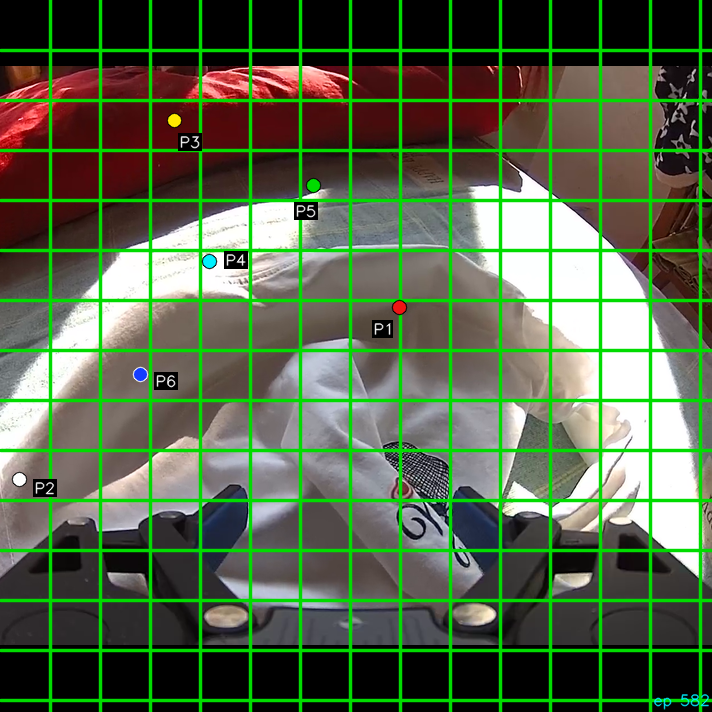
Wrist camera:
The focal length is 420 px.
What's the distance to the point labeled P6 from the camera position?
Somewhere near 22.7 cm.
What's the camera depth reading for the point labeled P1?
Maybe 29.7 cm.
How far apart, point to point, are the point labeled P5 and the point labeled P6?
My estimate is 32.0 cm.
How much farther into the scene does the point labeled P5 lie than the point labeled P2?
It's 28.3 cm farther away.
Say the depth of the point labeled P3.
Roughly 38.9 cm.
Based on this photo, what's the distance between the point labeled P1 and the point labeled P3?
Close to 34.2 cm.
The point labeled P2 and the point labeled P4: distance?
Looks like 24.1 cm.
